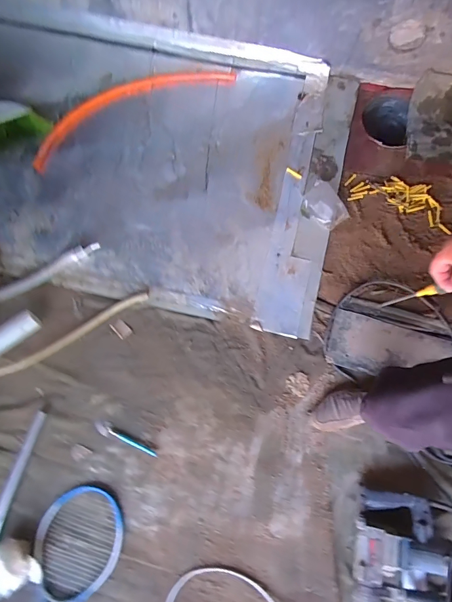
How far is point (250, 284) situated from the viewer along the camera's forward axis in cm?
110.5

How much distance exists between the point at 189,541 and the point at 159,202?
3.236ft

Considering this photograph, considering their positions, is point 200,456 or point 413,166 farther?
point 413,166

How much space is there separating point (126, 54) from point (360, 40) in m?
0.81

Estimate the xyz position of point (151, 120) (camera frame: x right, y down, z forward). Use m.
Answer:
(-0.256, -0.621, 1.273)

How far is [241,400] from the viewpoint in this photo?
3.409 ft

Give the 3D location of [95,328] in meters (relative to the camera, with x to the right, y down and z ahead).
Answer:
(-0.388, 0.081, 1.094)

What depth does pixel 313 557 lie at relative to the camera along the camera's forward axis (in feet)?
3.01

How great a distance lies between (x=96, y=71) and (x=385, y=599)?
1.86 m

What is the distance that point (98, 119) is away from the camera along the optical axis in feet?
4.24

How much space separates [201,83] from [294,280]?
2.534 ft

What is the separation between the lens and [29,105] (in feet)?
4.16

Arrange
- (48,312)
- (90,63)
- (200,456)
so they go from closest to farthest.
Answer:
(200,456) → (48,312) → (90,63)

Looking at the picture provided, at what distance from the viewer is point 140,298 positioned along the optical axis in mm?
1107

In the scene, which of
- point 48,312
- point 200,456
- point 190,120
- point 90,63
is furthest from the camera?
point 90,63

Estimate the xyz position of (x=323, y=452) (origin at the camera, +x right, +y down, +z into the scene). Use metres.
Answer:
(0.267, 0.417, 0.995)

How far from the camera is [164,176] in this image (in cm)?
121.9

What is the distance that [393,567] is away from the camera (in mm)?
853

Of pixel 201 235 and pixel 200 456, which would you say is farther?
pixel 201 235

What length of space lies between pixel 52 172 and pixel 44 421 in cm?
80.1

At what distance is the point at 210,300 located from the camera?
1.11 m

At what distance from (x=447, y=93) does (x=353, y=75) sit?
1.003ft
